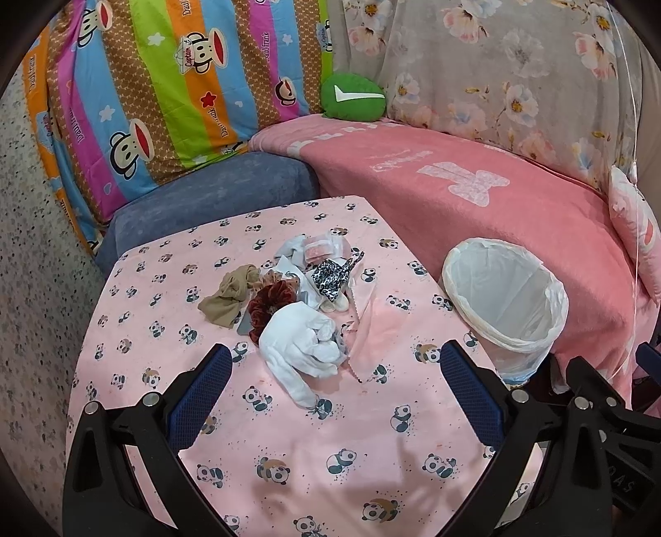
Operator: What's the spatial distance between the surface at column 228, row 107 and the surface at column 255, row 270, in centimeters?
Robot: That's roughly 86.0 centimeters.
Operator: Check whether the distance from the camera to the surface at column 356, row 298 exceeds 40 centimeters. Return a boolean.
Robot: False
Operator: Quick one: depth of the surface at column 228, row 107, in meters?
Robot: 0.812 meters or so.
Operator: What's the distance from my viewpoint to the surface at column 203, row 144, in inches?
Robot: 33.0 inches, roughly.
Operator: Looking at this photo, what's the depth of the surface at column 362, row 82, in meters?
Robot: Estimated at 1.076 meters.
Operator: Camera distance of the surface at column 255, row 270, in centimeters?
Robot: It's 37.1 centimeters away.
